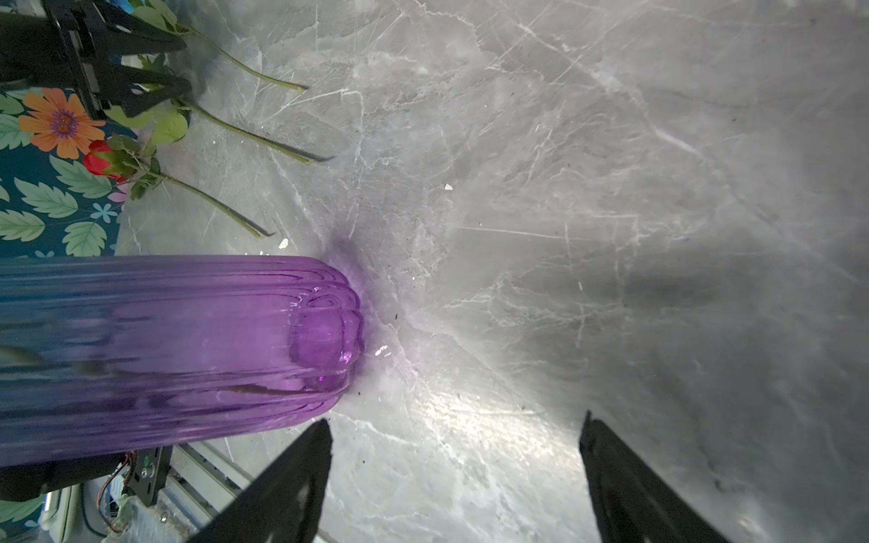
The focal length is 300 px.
the vase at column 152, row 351 left/right of gripper:
left
forward distance from the gripper tips along the gripper's pointing direction to the vase:
45 millimetres
